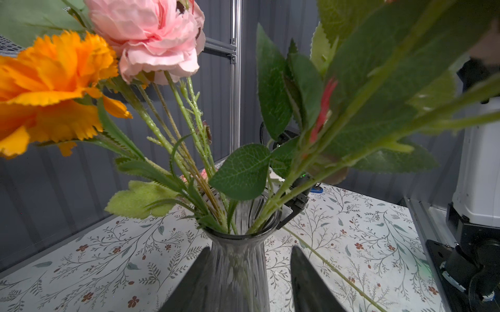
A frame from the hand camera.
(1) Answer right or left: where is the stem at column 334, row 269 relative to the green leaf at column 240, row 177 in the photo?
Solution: Right.
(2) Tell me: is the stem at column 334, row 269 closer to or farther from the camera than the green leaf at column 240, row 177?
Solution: Farther.
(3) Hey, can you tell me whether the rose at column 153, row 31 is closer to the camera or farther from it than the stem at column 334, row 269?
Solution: Closer.
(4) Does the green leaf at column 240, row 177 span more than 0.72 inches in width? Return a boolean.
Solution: True
